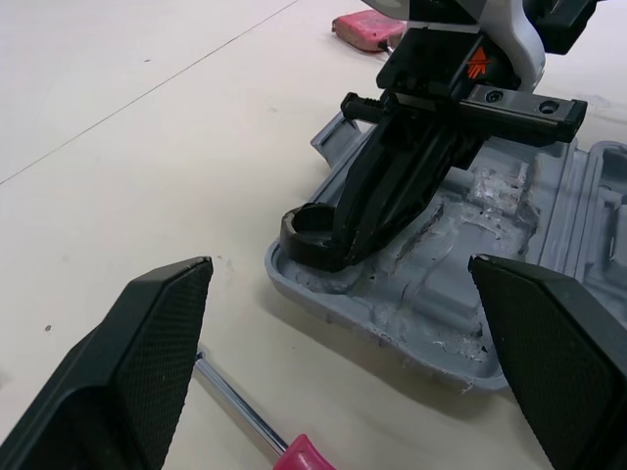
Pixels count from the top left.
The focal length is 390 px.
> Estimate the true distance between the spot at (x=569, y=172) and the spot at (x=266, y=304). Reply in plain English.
In the real scene, the spot at (x=569, y=172) and the spot at (x=266, y=304) are separated by 7.9 inches, point to point.
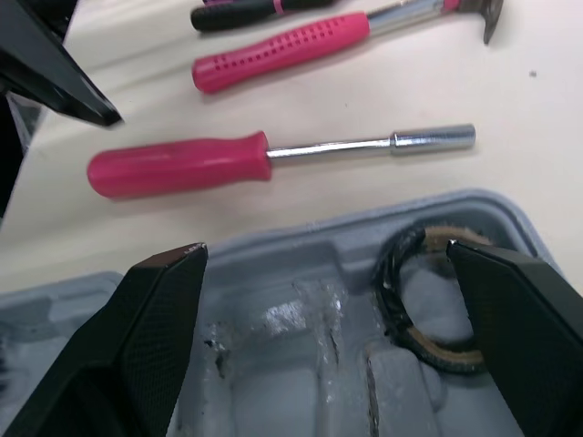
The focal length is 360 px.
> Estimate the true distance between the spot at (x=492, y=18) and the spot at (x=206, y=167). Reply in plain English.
In the real scene, the spot at (x=492, y=18) and the spot at (x=206, y=167) are separated by 6.7 inches, point to point.
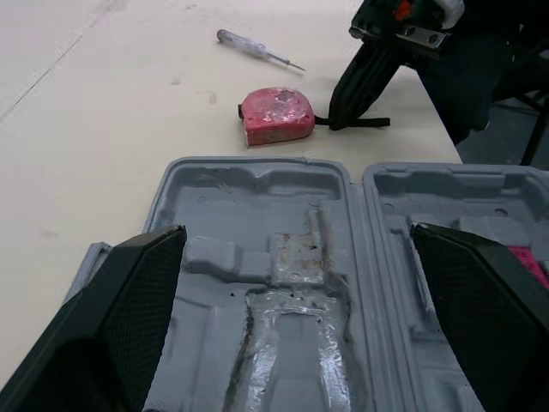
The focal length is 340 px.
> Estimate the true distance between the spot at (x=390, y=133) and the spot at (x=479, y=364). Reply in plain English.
In the real scene, the spot at (x=390, y=133) and the spot at (x=479, y=364) are separated by 9.7 inches, point to point.
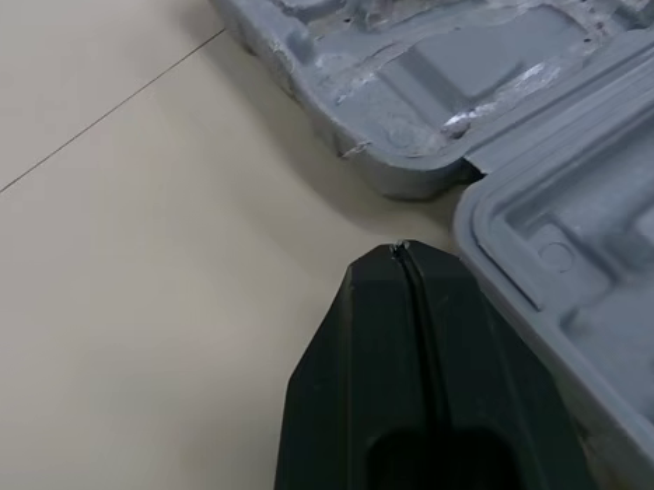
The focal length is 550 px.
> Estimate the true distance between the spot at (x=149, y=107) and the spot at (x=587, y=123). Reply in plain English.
In the real scene, the spot at (x=149, y=107) and the spot at (x=587, y=123) are separated by 5.6 inches, point to point.
